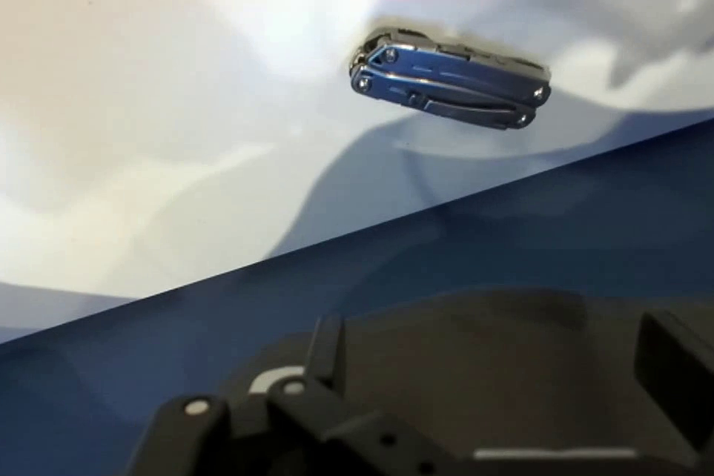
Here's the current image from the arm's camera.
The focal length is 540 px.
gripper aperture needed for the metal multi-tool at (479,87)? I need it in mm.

36

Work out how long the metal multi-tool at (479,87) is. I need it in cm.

9.8

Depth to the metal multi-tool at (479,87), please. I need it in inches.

10.4

